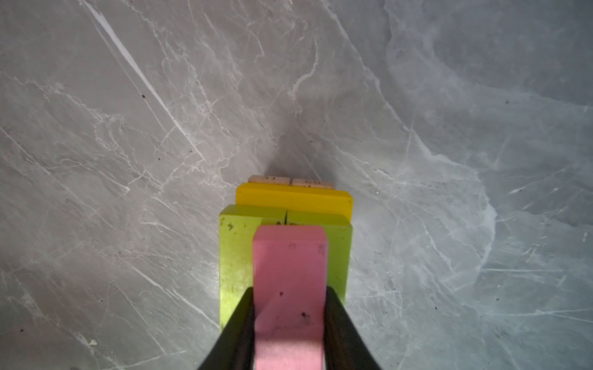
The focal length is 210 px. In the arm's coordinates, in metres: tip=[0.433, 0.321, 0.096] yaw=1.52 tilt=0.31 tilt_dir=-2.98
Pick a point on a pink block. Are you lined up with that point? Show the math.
Pink block: at (289, 248)
Going straight down, the gripper lands at: (287, 298)
Gap right in the picture ≈ 0.003 m
Gap up in the picture ≈ 0.029 m
Picture right, in the arm's axes = (cos(yaw), sin(yaw)) = (cos(1.52), sin(1.52)) = (0.051, 0.999)
Picture up, in the arm's axes = (-sin(yaw), cos(yaw)) = (-0.999, 0.051)
Move = gap right × picture right + gap up × picture up = 0.003 × (0.051, 0.999) + 0.029 × (-0.999, 0.051) = (-0.029, 0.004) m
Target = tip + move = (0.433, 0.321) + (-0.029, 0.004) = (0.404, 0.325) m
Length of the move = √((-0.029)² + 0.004²) = 0.029 m
Lined up (within 0.02 m)? 0.029 ≥ 0.02, so no
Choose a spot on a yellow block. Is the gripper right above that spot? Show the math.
Yellow block: at (293, 198)
Going straight down, the gripper lands at: (287, 298)
Gap right in the picture ≈ 0.003 m
Gap up in the picture ≈ 0.039 m
Picture right, in the arm's axes = (cos(yaw), sin(yaw)) = (cos(1.52), sin(1.52)) = (0.051, 0.999)
Picture up, in the arm's axes = (-sin(yaw), cos(yaw)) = (-0.999, 0.051)
Move = gap right × picture right + gap up × picture up = 0.003 × (0.051, 0.999) + 0.039 × (-0.999, 0.051) = (-0.039, 0.005) m
Target = tip + move = (0.433, 0.321) + (-0.039, 0.005) = (0.394, 0.326) m
Length of the move = √((-0.039)² + 0.005²) = 0.039 m
Lined up (within 0.02 m)? 0.039 ≥ 0.02, so no
